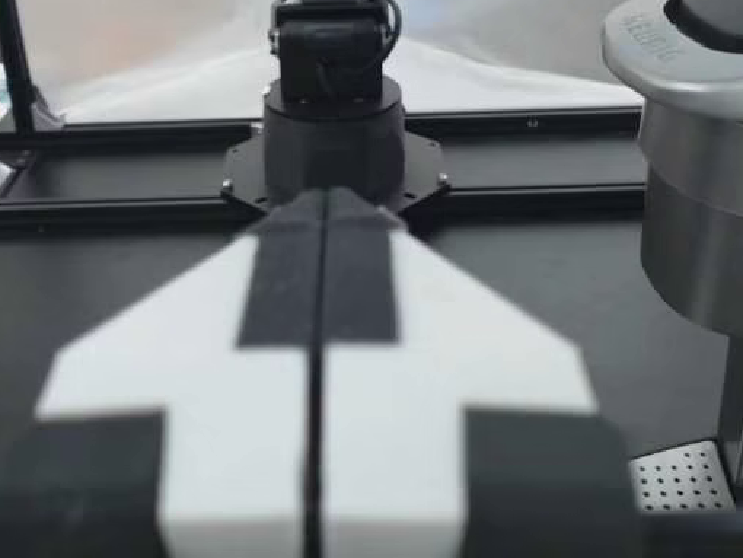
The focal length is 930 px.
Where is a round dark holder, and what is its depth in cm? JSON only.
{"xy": [356, 146], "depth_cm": 75.7}
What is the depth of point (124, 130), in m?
0.961
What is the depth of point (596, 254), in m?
0.739
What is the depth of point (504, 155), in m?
0.908
